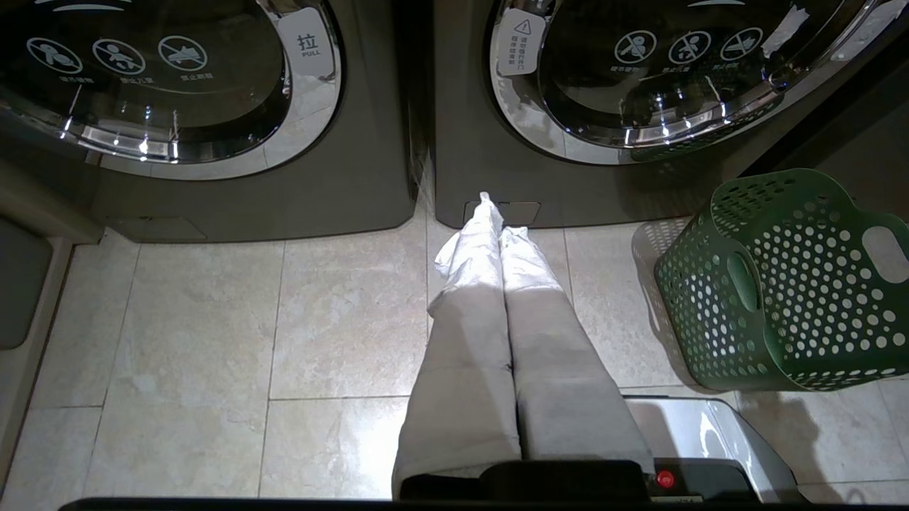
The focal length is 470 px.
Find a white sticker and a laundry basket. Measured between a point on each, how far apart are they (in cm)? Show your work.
White sticker: at (522, 25), depth ≈ 57.4 cm
Laundry basket: at (787, 311), depth ≈ 100.0 cm
Difference across the image ≈ 75.7 cm
Depth difference = 100.0 − 57.4 = 42.6 cm
Straight-line distance = √(difference across the image² + depth difference²) = √(75.7² + 42.6²) = 86.9 cm
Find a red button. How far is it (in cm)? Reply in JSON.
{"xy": [664, 477], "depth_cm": 71.3}
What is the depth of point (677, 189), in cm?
101.4
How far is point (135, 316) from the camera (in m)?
1.047
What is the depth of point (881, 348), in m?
0.809
